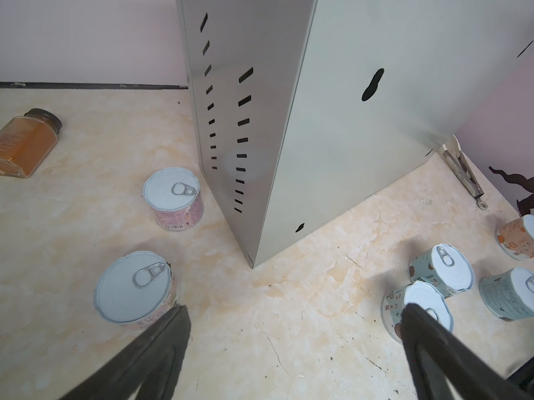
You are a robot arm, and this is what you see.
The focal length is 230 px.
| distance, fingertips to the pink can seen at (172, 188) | 30.0 centimeters. |
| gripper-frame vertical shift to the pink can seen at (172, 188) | Down: 5.8 centimeters. |
